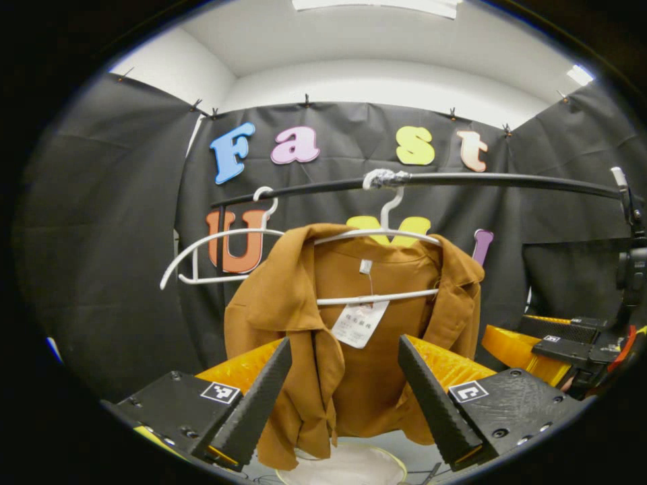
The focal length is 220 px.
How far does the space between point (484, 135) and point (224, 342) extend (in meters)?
1.609

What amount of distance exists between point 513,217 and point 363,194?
0.637 m

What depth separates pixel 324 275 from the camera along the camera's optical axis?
9.50 inches

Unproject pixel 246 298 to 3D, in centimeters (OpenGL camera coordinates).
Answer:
(-8.1, -6.4, -20.6)

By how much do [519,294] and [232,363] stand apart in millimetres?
1007

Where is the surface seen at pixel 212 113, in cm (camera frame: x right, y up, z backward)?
(-72.5, 90.9, -98.4)

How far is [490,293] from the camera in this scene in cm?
64.7

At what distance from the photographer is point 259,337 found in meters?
0.204

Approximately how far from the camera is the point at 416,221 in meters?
0.687

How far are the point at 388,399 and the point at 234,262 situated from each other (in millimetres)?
748

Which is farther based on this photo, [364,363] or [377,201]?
[377,201]

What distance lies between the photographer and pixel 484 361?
62.5 centimetres

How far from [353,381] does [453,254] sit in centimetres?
24.7

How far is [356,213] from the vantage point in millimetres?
762

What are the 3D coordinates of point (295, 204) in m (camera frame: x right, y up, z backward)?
(-0.110, 0.167, -0.820)

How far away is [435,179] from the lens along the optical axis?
0.208m

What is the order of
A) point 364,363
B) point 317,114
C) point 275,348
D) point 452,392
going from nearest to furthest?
point 452,392
point 275,348
point 364,363
point 317,114

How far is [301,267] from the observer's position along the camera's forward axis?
0.193 meters

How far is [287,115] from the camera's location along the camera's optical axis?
0.886 meters

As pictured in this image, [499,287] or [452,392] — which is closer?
[452,392]

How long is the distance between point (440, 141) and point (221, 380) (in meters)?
1.003

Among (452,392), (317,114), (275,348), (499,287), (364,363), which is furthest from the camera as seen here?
(317,114)

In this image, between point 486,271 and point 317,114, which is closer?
point 486,271
